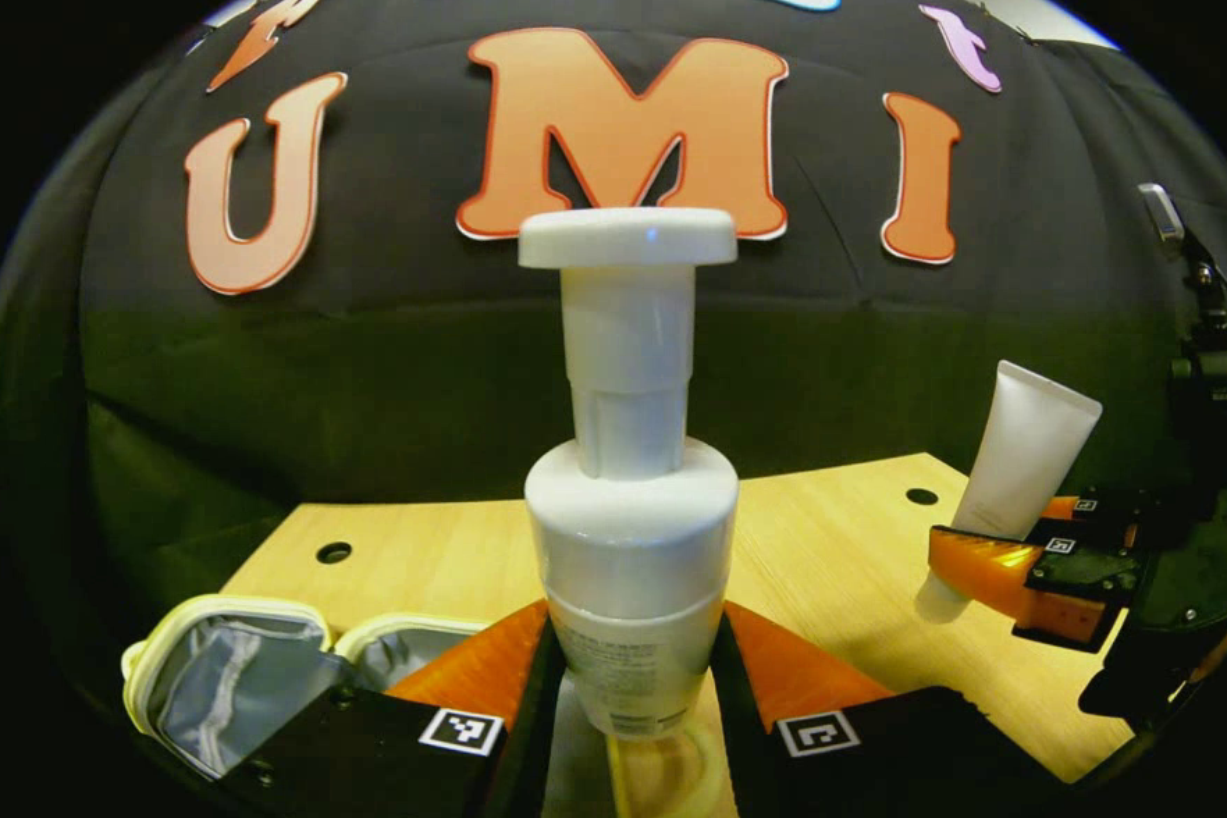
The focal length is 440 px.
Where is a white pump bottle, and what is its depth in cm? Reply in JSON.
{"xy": [630, 523], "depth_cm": 8.2}
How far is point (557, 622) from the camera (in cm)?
10.7
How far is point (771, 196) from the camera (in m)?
0.472
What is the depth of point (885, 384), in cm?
64.5
